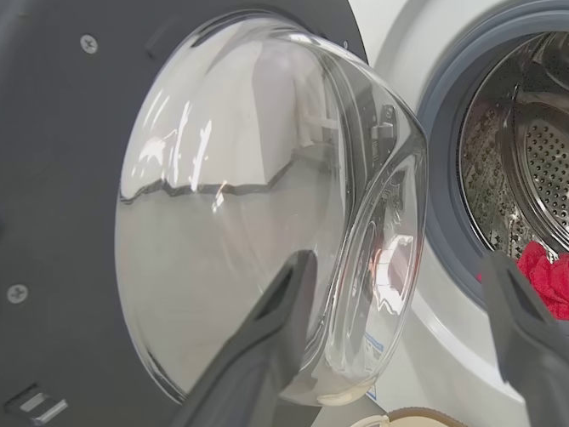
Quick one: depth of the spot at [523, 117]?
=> 724 mm
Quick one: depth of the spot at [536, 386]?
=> 65 mm
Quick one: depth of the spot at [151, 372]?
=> 220 mm
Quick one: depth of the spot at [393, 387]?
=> 640 mm
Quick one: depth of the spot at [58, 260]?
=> 187 mm
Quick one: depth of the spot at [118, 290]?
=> 210 mm
